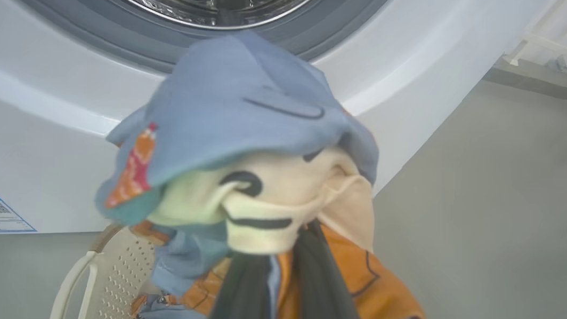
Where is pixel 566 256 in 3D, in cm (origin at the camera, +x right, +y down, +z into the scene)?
(75.2, 25.6, 62.3)

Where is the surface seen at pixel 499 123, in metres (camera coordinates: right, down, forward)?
(0.888, -0.148, 1.027)

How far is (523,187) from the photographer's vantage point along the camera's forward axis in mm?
779

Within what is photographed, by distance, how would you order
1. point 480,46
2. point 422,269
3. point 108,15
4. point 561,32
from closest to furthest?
point 108,15
point 480,46
point 422,269
point 561,32

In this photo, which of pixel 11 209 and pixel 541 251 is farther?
pixel 541 251

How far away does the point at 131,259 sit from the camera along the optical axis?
1.093 feet

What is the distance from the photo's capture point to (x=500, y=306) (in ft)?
1.585

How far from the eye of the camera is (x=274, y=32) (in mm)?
240

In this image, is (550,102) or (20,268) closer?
(20,268)

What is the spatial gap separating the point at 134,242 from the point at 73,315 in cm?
9.6

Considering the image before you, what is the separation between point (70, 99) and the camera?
0.235 meters

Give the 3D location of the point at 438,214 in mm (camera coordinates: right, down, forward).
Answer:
(376, 135, 610)

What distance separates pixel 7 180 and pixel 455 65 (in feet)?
1.593

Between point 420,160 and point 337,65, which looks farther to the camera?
point 420,160

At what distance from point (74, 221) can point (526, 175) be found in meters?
1.208

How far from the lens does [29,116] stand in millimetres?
222

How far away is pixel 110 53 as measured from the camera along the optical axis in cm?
21.6

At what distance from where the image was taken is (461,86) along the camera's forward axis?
10.99 inches

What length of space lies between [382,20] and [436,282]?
1.629 ft

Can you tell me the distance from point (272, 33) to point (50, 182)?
0.955ft

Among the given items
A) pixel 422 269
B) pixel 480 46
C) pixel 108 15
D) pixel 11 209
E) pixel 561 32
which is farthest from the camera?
pixel 561 32

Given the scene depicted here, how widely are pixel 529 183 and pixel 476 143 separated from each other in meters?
0.206

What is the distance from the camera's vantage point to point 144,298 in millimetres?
349
